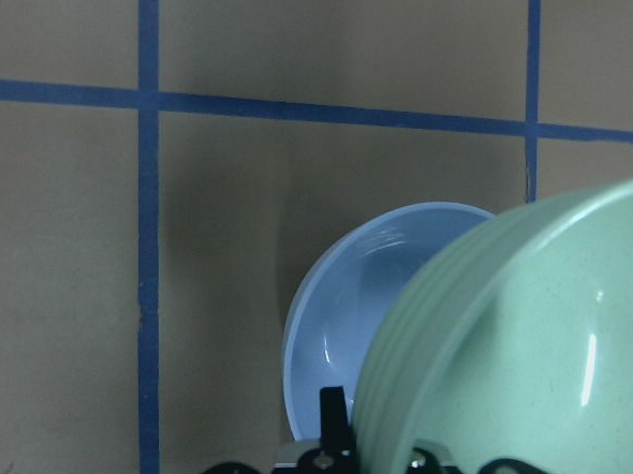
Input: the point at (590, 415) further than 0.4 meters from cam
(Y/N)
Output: N
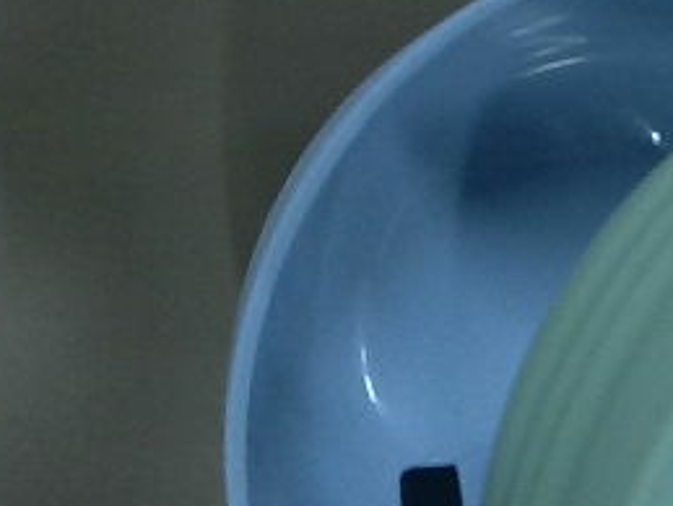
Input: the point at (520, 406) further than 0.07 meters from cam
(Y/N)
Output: Y
